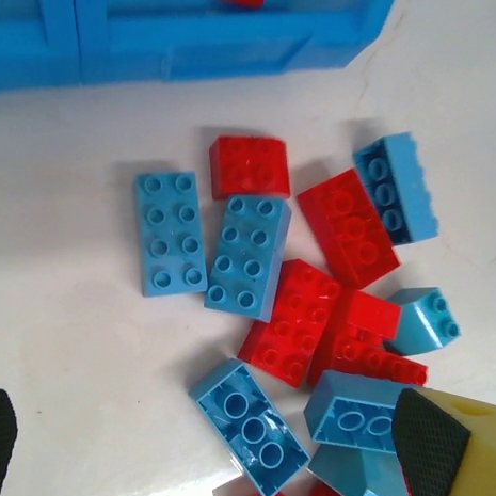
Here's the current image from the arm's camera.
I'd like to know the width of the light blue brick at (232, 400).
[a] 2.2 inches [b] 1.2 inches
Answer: b
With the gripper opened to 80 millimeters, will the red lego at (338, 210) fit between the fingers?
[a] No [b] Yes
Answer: b
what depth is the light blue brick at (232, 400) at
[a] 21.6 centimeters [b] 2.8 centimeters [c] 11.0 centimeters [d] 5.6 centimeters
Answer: a
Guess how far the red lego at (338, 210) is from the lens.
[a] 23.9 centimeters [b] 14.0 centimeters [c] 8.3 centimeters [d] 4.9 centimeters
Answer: a
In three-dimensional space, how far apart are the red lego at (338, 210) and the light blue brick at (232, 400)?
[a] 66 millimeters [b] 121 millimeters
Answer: b
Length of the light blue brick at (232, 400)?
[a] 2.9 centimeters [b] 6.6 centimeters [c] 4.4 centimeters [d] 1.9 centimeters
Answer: b
